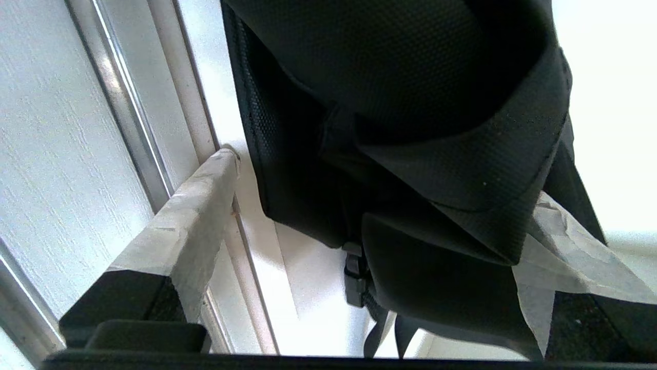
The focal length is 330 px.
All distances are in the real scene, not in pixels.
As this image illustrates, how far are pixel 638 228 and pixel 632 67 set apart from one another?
21.5 cm

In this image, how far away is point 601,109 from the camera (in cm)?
41.1

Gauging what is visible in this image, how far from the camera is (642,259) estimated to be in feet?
1.467

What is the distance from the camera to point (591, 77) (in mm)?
402

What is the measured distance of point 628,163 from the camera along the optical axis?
42.1 centimetres

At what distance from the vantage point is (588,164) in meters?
0.444

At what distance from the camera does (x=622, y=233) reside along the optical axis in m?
0.453

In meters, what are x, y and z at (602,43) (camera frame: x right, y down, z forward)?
(0.324, -0.168, 0.384)

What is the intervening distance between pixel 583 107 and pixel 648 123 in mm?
69

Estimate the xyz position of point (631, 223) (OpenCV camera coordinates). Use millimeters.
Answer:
(413, 50, 443)

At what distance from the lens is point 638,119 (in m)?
0.397

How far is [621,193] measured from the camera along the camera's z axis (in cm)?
43.7

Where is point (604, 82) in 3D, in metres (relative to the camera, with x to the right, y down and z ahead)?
(0.338, -0.127, 0.399)

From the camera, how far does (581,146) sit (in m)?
0.440
